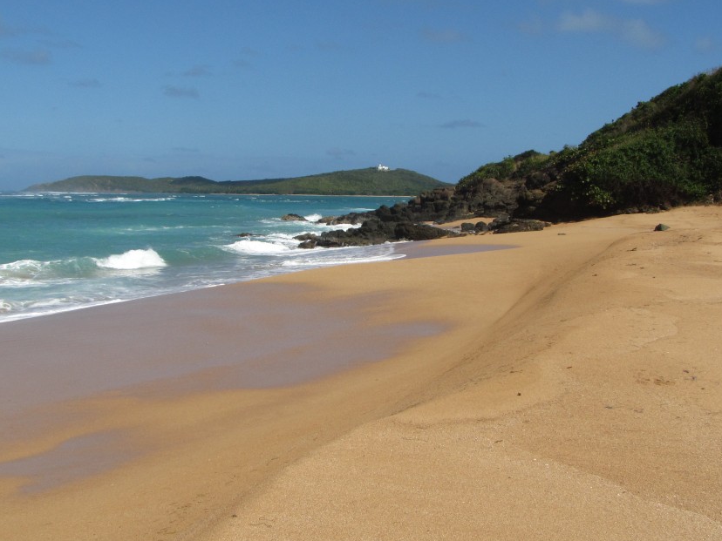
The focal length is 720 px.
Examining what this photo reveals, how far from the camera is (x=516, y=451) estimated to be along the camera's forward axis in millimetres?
4010

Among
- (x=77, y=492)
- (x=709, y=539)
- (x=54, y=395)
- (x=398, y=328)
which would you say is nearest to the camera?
(x=709, y=539)

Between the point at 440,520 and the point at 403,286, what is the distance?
9.72 m

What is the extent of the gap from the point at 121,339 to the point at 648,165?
18.7 meters

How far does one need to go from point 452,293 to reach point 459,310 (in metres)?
1.24

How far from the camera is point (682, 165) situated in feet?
76.4

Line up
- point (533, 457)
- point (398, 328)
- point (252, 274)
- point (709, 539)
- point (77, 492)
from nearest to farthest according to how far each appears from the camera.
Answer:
point (709, 539) → point (533, 457) → point (77, 492) → point (398, 328) → point (252, 274)

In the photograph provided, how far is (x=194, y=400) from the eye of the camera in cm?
706

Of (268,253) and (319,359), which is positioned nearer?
(319,359)

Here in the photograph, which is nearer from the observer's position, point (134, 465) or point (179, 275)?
point (134, 465)

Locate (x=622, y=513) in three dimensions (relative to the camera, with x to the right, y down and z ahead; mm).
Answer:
(1176, 1096, 3270)

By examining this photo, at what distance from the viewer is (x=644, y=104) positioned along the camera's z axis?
1145 inches

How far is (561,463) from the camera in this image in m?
3.82

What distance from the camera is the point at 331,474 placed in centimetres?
378

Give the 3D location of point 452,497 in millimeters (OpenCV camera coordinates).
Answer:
(436, 1090, 3471)

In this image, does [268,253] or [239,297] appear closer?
[239,297]

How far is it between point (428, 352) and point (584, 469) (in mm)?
4563

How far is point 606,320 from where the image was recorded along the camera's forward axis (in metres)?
6.75

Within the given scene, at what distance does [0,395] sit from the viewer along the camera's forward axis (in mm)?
7611

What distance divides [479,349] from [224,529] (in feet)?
14.6

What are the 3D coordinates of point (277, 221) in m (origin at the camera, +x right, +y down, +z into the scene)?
(-5.42, -3.18, 47.12)

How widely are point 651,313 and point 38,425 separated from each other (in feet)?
19.1

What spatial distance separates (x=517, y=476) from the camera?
368 cm
